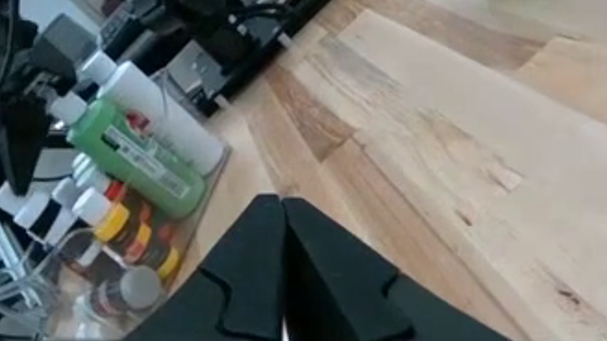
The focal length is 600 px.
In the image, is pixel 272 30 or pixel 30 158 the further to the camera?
pixel 272 30

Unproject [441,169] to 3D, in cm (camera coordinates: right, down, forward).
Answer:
(8.2, -0.1, 37.9)

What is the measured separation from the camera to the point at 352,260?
0.08m

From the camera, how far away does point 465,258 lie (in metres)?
0.32

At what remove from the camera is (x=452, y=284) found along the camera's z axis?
0.32 metres

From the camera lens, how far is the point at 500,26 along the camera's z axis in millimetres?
438

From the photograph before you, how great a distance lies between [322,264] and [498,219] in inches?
10.31

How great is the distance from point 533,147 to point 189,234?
0.33 m

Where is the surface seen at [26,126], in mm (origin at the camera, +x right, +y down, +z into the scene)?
(-242, -37, 503)

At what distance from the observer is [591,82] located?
1.129ft

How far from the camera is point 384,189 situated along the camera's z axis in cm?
40.6

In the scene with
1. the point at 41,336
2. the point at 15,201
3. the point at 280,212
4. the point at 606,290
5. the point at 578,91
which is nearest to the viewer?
the point at 280,212

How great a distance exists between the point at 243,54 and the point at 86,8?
12.914 ft

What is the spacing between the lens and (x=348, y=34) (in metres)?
0.62

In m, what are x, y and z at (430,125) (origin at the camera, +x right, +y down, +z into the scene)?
(0.084, -0.031, 0.419)

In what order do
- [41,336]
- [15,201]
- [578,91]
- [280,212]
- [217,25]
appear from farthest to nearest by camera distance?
[217,25] > [41,336] > [15,201] > [578,91] > [280,212]

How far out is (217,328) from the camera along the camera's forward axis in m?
0.06

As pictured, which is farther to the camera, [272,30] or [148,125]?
[272,30]

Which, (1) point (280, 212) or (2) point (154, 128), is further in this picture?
(2) point (154, 128)

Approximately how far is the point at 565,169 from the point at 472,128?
7.8 cm

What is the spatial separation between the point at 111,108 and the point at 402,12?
0.942ft

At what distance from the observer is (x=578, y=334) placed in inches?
10.14

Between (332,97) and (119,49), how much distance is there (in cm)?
52.1
